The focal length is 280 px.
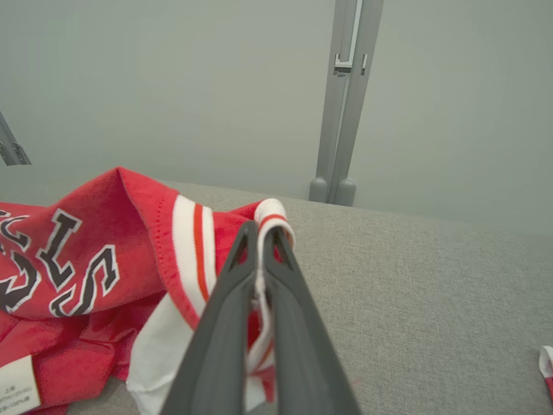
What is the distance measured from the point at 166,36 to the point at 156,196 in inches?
23.44

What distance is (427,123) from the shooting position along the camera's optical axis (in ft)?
1.87

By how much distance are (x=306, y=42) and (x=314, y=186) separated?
306 mm

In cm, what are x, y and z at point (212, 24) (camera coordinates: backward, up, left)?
(-53.2, 35.5, 12.3)

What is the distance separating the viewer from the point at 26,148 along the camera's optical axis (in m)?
0.83

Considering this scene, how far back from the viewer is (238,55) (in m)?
0.56

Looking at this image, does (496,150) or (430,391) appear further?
(496,150)

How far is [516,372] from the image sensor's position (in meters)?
0.22

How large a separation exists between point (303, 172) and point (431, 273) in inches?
16.65

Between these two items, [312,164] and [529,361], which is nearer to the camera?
[529,361]

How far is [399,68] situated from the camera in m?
0.53

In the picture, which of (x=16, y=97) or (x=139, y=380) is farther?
(x=16, y=97)

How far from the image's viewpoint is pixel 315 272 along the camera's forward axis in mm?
286

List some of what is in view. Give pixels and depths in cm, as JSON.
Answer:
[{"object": "red garment", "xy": [72, 271], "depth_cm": 15.8}, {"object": "grey desk", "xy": [429, 300], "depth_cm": 27.0}]

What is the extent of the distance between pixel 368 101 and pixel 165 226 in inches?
21.96

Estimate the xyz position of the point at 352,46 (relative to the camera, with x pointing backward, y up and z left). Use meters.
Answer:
(-0.518, 0.289, -0.137)

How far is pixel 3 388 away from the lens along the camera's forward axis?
0.15m

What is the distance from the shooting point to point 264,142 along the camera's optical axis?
2.154 ft
